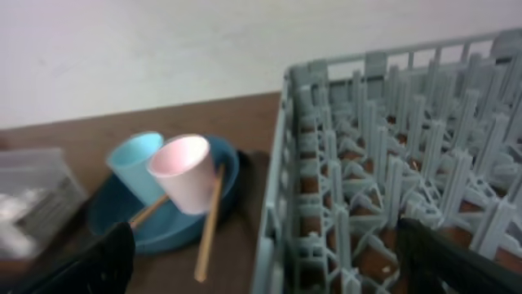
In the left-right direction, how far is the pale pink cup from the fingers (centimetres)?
About 8.6 centimetres to the left, I think.

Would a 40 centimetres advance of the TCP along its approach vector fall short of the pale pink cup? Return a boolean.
false

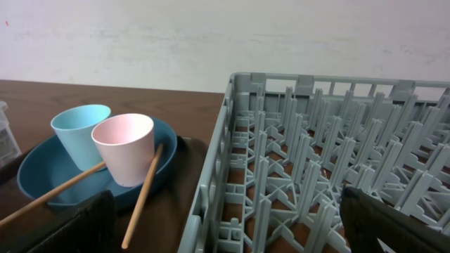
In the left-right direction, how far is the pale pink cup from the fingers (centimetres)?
About 14.6 centimetres to the left, I think.

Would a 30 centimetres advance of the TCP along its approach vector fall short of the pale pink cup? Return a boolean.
false

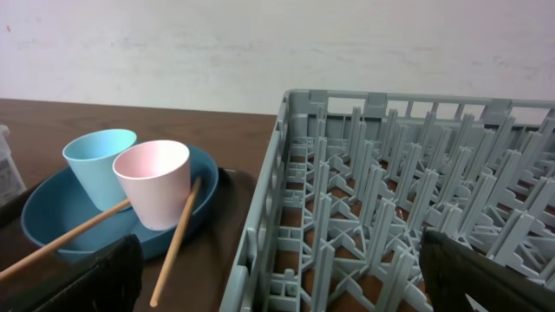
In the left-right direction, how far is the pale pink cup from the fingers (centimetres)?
About 14.6 centimetres to the left, I think.

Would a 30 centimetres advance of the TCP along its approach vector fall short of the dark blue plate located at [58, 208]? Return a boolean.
false

